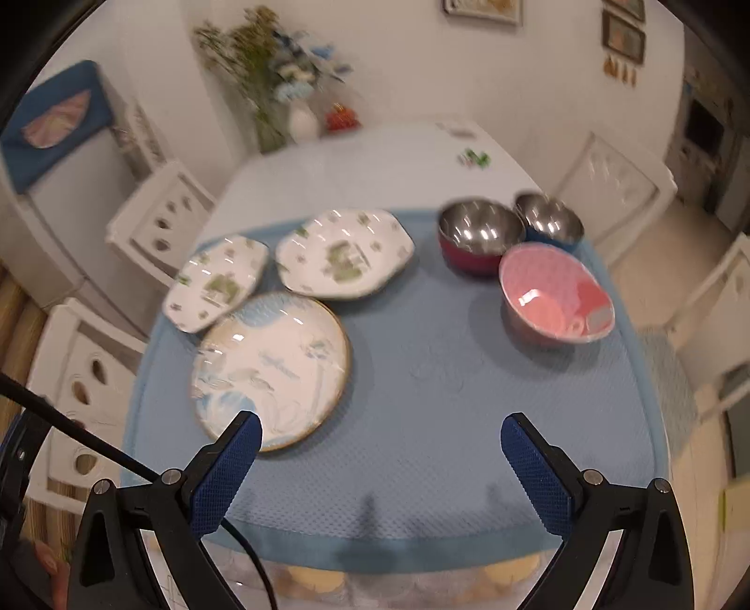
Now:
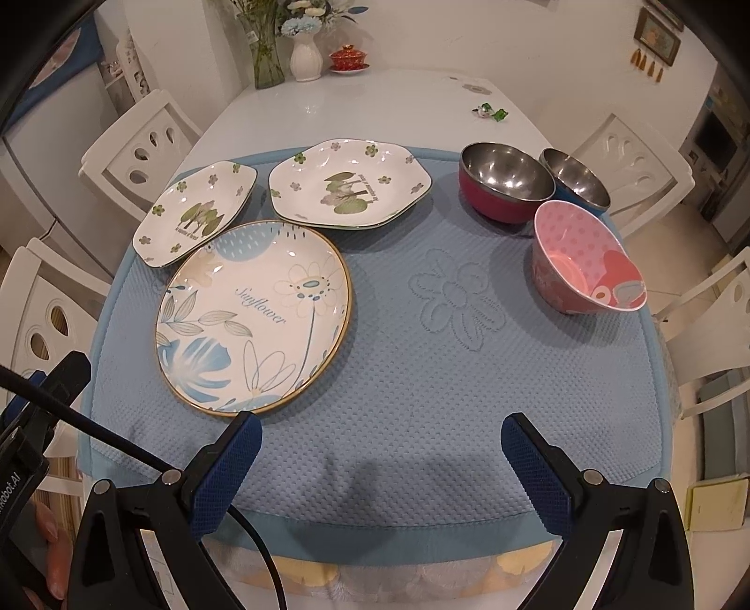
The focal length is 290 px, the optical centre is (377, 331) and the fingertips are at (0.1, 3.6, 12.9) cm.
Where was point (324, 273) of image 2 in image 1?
[328, 337]
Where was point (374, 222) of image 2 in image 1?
[367, 289]
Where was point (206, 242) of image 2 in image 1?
[230, 311]
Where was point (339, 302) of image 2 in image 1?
[340, 359]
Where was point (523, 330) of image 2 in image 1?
[500, 368]
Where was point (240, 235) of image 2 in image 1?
[257, 306]
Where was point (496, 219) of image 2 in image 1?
[474, 272]
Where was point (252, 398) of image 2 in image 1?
[274, 438]
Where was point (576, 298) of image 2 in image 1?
[540, 336]
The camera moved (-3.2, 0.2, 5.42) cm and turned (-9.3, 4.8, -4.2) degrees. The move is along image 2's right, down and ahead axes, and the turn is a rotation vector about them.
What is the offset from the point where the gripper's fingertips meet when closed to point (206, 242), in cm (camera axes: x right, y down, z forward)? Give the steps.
In image 1: (230, 311)
Lens distortion: too large to triangulate
Estimated depth ≈ 25.9 cm
Right of the camera ≈ -18.2 cm
Down from the camera ≈ -9.5 cm
Offset = (right, down, depth) - fingertips = (-18.2, -9.5, 25.9) - (0.1, 3.6, 12.9) = (-18.3, -13.1, 13.0) cm
If I closed now, would that point be between the fingertips? no
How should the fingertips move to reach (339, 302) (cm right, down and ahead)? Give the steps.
In image 1: (340, 359)
Lens distortion: small
Corrected for the turn = (340, 359) rotated by (9.3, -4.8, 4.2) degrees = (315, 308)
Parallax in x = 315 - 339 = -24 px
Pixels from centre = 315 - 377 = -62 px
Depth = (focal length * move right - pixels from centre * move ahead) / parallax = (290 * (-3.2) - (-62) * 5.42) / (-24) = (-928 - (-336.04)) / (-24) = -591.96 / (-24) = 24.7 cm
Right of the camera = (x - centre x) * depth / focal length = (339 - 377) * 24.7 / 290 = -3.2 cm
Down from the camera = (y - centre y) * depth / focal length = (302 - 331) * 24.7 / 290 = -2.5 cm
Offset = (right, down, depth) - fingertips = (-3.2, -2.5, 24.7) - (0.1, 3.6, 12.9) = (-3.3, -6.1, 11.8) cm
If I closed now, would that point be between the fingertips? no
